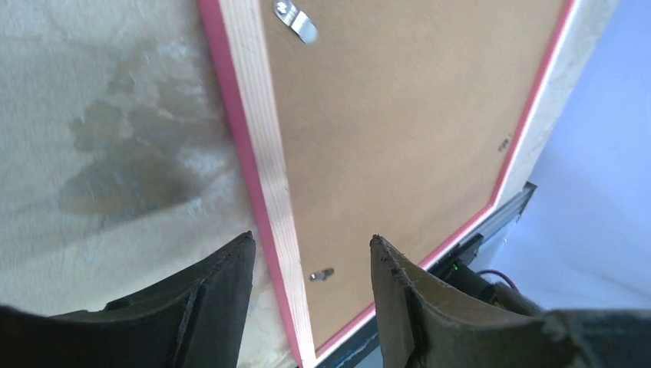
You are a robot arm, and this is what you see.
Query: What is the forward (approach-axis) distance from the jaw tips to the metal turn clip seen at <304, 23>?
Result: 5.9 cm
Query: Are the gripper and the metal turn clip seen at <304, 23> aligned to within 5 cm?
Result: No
